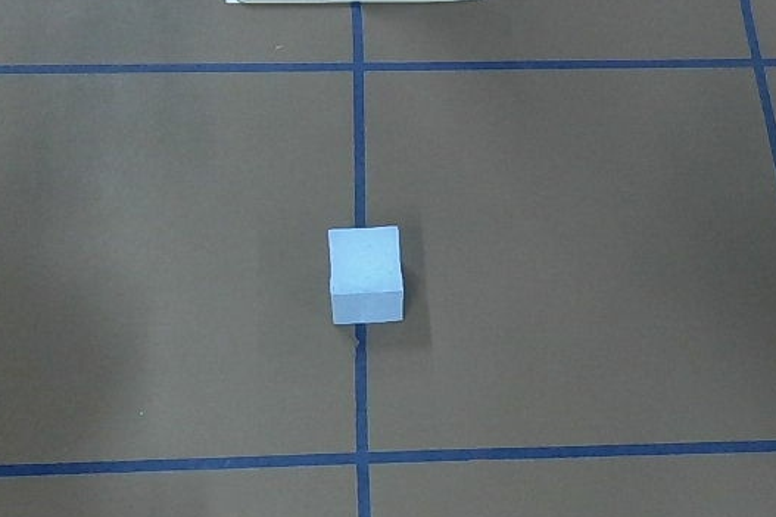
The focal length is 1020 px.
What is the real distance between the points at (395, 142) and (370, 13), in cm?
15.6
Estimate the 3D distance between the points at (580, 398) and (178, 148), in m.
0.436
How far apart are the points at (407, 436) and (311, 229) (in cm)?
21.6
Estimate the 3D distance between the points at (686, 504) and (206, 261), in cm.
46.1
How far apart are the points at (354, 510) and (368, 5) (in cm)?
51.9
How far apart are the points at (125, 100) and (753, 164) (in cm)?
60.1
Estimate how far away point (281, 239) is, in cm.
91.4
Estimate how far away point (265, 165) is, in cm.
94.3
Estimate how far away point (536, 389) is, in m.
0.868
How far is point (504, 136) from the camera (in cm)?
97.0
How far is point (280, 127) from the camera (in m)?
0.962
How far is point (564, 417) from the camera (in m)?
0.856
